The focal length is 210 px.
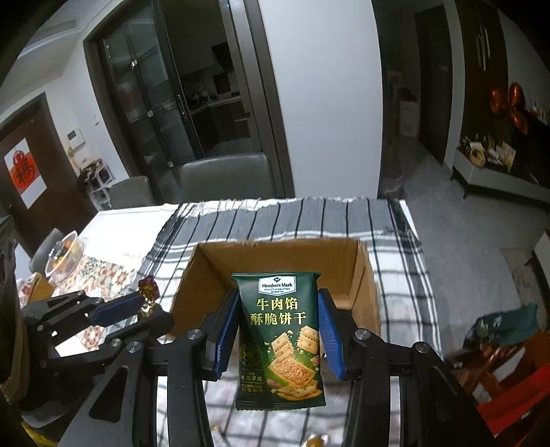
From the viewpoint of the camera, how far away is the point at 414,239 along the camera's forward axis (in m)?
0.416

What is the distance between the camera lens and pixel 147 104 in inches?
47.92

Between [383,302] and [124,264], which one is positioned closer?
[383,302]

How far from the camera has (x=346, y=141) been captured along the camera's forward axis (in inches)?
45.38

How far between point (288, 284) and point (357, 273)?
195 millimetres

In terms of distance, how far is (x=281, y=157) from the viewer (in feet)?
4.384

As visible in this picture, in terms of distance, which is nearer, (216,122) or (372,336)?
(372,336)

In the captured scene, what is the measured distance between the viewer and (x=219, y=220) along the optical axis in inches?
23.34

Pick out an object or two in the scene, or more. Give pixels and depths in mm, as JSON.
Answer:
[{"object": "green cracker packet", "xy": [280, 330], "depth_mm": 105}]

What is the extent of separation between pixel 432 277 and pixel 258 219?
1.205m

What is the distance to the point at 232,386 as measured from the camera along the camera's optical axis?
276 mm

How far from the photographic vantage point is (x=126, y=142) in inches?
58.85

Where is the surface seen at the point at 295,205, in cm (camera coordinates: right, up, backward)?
(4.8, 8.5, -57.7)

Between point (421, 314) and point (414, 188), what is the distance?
6.137 ft

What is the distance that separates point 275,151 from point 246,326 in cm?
140.1

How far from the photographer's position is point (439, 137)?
187.4cm

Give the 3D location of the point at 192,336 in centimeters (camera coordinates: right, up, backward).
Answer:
(-3.5, -4.1, -7.5)

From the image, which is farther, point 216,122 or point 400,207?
point 216,122
